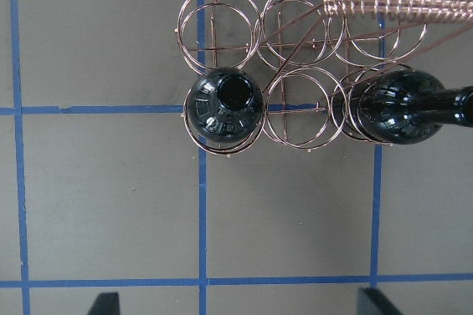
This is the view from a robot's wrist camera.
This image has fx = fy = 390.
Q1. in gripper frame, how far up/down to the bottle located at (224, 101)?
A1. 8.6 centimeters up

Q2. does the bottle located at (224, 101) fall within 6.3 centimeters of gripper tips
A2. no

